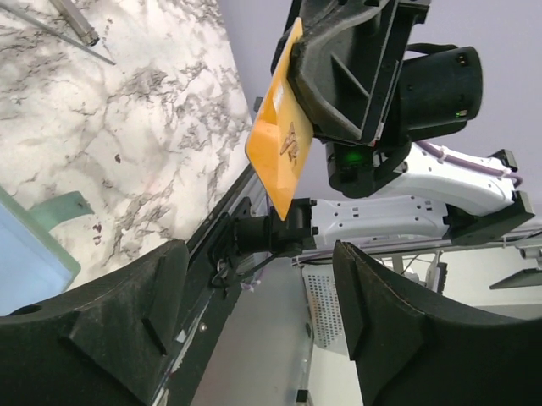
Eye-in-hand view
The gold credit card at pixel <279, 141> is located 5.0 centimeters from the end effector's fingertips.
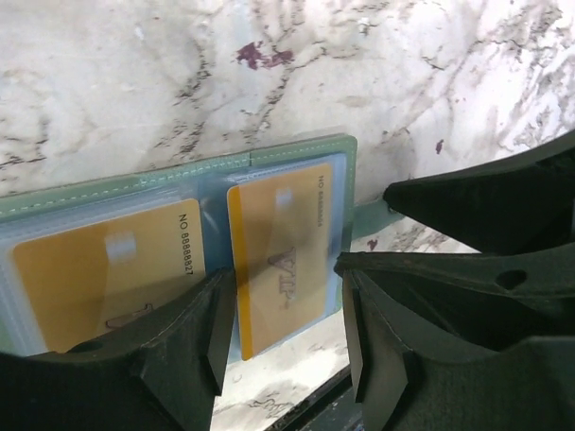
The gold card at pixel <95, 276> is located 6.8 centimeters from the end effector's fingertips.
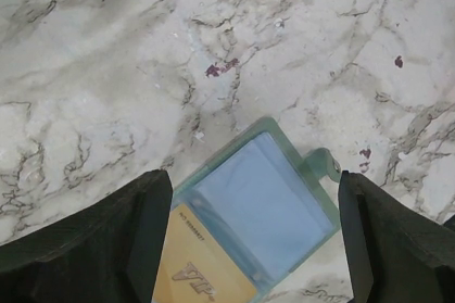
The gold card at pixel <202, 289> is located 17.2 centimeters from the end effector's fingertips.
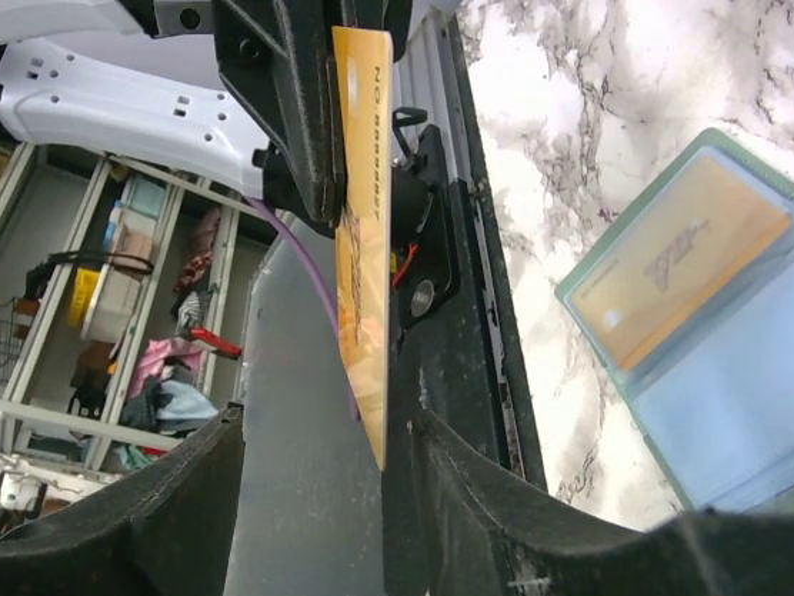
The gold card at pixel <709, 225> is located 18.9 centimeters from the end effector's fingertips.
